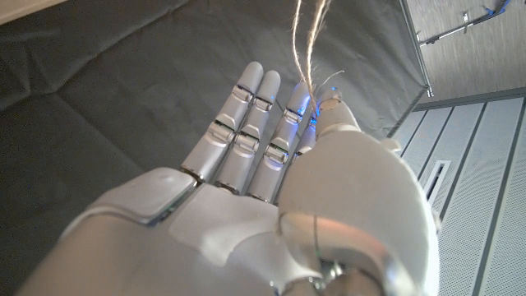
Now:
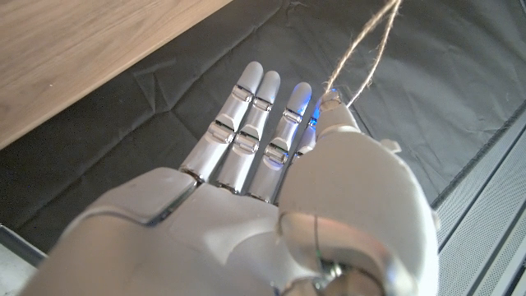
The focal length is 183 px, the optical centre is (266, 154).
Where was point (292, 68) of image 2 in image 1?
[217, 60]
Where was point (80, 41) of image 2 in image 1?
out of view
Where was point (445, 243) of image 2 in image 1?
hidden
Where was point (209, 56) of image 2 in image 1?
[111, 32]
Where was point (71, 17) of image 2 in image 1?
out of view
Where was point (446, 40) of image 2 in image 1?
[356, 50]
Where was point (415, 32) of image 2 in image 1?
[331, 39]
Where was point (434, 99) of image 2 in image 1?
[347, 100]
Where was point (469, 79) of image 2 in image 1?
[373, 85]
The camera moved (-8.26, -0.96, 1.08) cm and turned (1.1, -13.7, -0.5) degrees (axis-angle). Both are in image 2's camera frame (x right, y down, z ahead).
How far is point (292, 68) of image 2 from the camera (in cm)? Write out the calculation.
In image 1: (217, 60)
Lens distortion: small, but non-square pixels can throw off triangulation
Estimated depth ~ 47.9 cm
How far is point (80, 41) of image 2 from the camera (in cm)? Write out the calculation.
In image 1: out of view, so can't triangulate
Estimated depth ~ 26.6 cm
